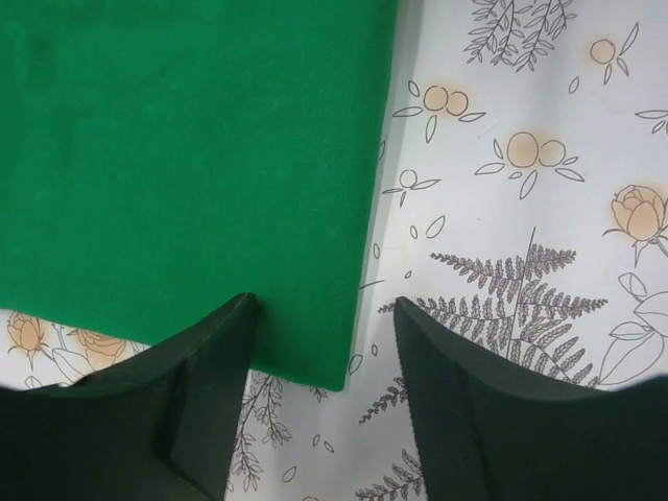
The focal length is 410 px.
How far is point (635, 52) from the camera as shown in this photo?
0.460 ft

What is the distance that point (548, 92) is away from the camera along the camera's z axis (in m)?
0.145

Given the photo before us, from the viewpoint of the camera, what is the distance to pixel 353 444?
0.510 ft

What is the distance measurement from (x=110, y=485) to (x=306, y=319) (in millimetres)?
98

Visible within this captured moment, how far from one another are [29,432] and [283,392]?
12.4cm

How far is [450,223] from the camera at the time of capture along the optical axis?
150 millimetres

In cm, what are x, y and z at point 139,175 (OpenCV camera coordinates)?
(-7.4, -3.1, 16.2)

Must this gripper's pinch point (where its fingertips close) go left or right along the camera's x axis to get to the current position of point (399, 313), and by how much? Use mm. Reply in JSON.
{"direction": "right", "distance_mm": 26}

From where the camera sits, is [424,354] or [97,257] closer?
[424,354]

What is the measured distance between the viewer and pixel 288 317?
0.154 meters

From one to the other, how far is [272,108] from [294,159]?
0.069 feet

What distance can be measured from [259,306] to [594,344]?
120mm

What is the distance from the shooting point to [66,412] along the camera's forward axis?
44 mm

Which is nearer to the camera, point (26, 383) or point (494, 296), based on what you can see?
point (494, 296)

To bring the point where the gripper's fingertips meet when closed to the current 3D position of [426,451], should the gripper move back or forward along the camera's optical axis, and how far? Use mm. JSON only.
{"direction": "back", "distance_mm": 48}

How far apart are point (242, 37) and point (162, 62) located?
3.4 cm

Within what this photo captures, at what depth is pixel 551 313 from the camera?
14.4 cm

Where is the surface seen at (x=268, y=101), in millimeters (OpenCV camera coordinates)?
(-21, -57, 152)

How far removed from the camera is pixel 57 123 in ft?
0.549

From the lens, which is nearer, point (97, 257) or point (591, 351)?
point (591, 351)

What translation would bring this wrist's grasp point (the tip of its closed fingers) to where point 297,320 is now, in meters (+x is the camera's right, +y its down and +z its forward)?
(-0.009, 0.007, 0.004)

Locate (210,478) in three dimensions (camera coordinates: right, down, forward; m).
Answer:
(-0.027, 0.053, 0.096)

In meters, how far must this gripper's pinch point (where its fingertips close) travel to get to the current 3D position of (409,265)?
0.036

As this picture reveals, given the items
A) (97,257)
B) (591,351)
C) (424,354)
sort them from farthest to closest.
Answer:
(97,257) → (591,351) → (424,354)

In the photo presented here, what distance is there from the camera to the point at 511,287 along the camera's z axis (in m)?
0.146

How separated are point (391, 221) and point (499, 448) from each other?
10.4cm

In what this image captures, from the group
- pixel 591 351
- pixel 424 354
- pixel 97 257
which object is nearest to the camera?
pixel 424 354
